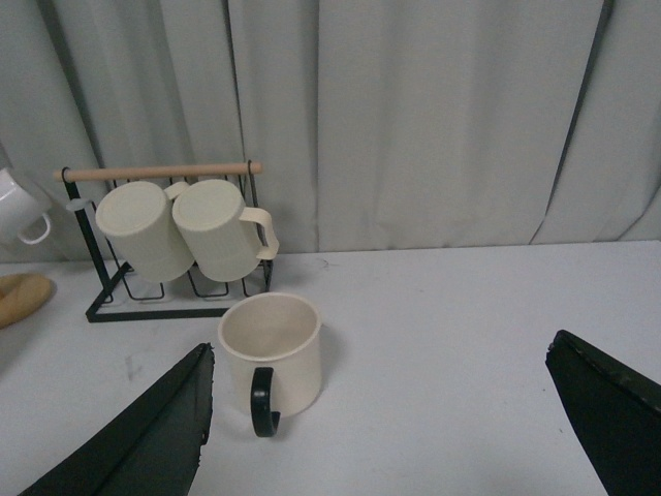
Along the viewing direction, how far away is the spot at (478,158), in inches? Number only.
21.5
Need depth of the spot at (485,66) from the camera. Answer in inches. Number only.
18.8
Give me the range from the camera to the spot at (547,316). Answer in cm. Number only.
50.2
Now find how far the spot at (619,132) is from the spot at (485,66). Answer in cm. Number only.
20.4
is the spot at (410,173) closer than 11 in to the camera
no
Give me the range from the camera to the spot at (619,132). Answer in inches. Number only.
20.6
